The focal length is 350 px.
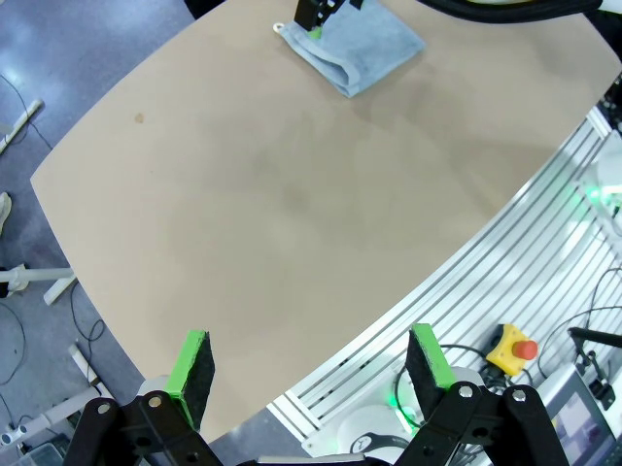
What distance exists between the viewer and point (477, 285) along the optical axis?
637 millimetres

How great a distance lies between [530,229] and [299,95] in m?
0.533

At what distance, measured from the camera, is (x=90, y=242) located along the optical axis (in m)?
0.516

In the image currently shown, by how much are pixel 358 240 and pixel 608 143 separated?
2.428ft

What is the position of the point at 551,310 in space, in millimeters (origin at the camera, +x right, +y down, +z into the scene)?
(522, 154, 628)

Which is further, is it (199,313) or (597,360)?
(597,360)

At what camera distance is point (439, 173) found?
1.672 ft

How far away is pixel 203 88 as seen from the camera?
0.528 m

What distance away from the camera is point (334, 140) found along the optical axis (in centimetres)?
51.7

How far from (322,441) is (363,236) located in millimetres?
419

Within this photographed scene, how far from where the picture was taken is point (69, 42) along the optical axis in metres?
1.496

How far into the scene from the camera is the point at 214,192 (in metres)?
0.516

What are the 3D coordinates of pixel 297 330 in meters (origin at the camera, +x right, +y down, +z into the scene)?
(-0.018, 0.133, 0.500)

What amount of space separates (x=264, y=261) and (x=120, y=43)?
68.19 inches

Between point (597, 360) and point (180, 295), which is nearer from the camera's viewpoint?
point (180, 295)

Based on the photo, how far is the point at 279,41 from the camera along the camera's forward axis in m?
0.530

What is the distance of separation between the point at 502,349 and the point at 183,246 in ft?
1.925

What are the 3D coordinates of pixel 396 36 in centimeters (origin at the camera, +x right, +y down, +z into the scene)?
(14.8, -35.0, 52.5)

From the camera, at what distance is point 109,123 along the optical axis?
52.9 cm

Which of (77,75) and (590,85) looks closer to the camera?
(590,85)

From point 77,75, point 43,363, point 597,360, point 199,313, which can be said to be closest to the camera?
point 199,313

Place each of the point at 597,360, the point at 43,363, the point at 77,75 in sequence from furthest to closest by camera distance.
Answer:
the point at 77,75, the point at 43,363, the point at 597,360

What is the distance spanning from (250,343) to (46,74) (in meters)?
2.099
